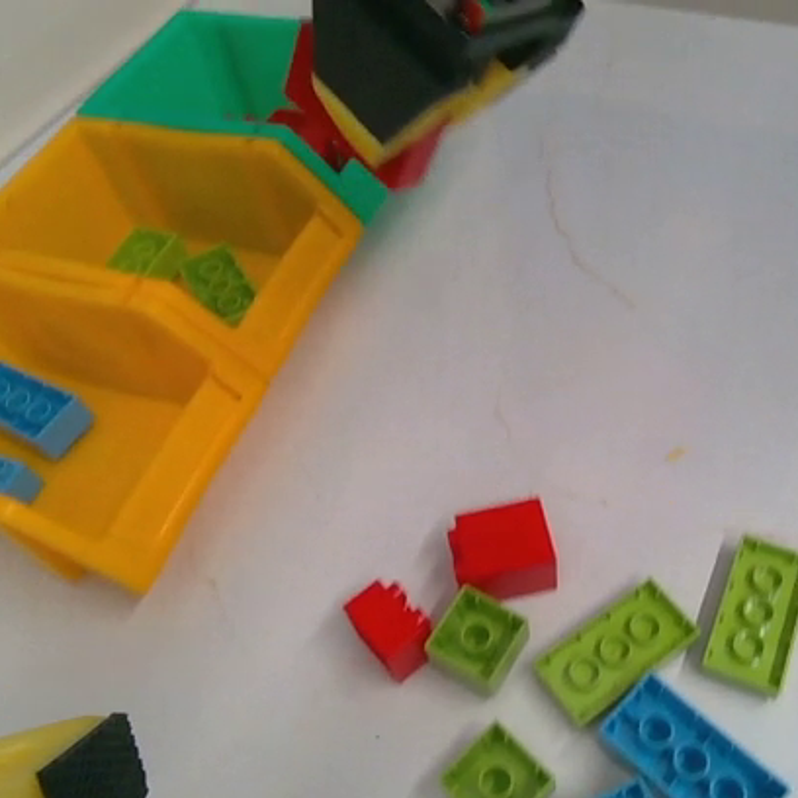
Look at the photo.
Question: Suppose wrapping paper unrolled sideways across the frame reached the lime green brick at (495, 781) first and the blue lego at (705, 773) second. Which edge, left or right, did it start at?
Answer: left

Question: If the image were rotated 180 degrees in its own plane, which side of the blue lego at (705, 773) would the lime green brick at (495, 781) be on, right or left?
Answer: right

